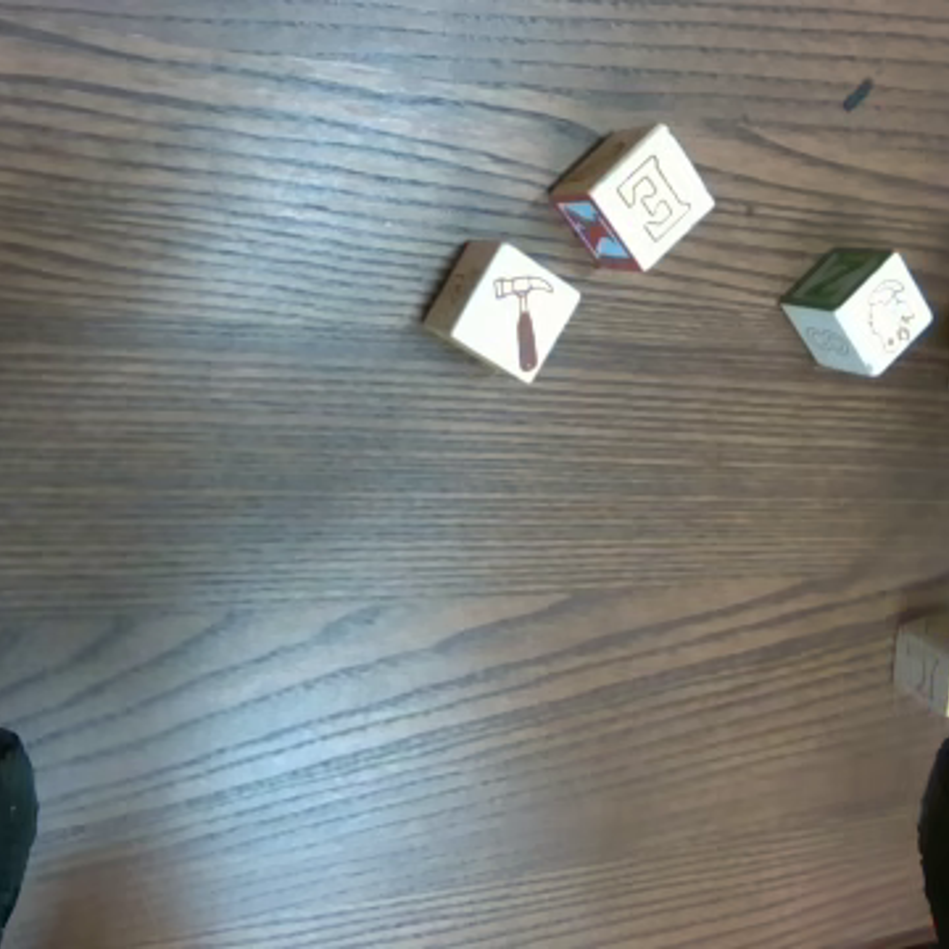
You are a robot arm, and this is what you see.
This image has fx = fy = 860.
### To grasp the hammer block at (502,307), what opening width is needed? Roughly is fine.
The width across the hammer block at (502,307) works out to 4 cm.

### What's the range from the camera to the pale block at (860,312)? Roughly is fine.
Measured from the camera, the pale block at (860,312) is 28 cm away.

